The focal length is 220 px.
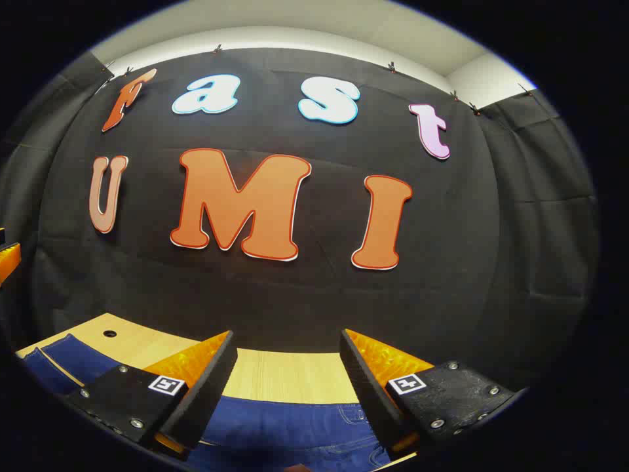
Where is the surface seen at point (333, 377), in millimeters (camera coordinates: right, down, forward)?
(73, 450, 467)

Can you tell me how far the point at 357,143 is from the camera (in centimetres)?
50.7

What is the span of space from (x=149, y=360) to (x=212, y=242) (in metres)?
0.434

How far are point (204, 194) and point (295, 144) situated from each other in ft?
0.858

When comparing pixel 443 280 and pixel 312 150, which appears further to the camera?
pixel 443 280

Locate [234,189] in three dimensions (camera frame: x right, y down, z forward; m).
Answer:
(-0.185, -0.127, 0.456)

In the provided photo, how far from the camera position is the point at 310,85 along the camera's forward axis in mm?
465

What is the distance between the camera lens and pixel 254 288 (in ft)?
1.679

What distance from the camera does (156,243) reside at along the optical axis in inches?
17.43

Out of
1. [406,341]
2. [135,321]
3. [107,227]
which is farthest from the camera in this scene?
[406,341]

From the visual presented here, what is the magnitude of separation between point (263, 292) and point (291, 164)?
374mm

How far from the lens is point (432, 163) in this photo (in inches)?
22.29

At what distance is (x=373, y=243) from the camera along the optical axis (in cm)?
55.2

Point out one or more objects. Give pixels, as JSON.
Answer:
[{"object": "jeans", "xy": [284, 419]}]

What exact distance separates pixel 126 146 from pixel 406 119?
883 millimetres

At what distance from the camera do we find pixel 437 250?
1.985 feet

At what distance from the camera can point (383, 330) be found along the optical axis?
624mm

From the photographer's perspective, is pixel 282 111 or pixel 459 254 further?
pixel 459 254
